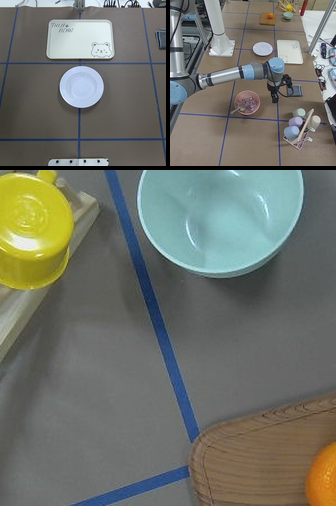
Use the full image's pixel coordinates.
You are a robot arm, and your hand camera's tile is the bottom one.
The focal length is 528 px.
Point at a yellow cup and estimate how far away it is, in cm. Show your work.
Position in the image: (20, 231)
Edge pixels: (23, 174), (23, 289)
Size in the image = 289 - 174 = 115 px
Actual size ≈ 8.9 cm
Depth = focal length · actual size / size in the image = 528 · 8.9 / 115 = 40.9 cm
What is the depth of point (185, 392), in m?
0.457
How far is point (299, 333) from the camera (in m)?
0.456
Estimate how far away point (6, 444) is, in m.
0.465
